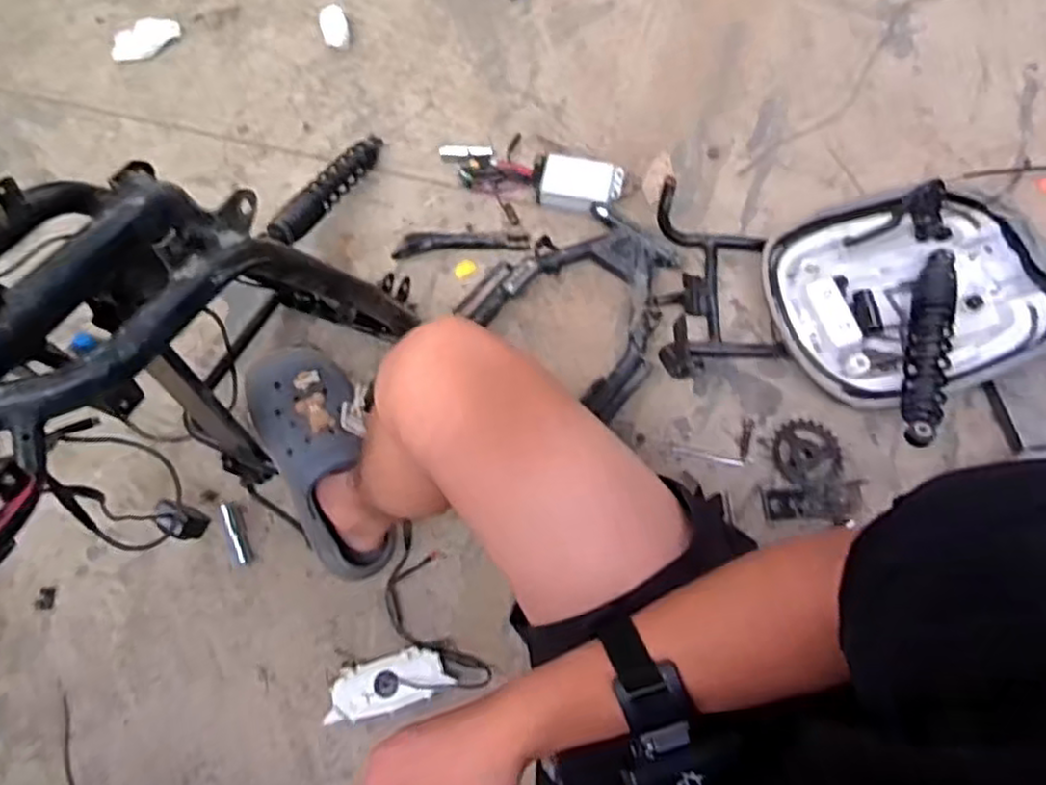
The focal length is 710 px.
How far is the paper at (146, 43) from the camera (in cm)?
123.3
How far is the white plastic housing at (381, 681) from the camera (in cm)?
82.0
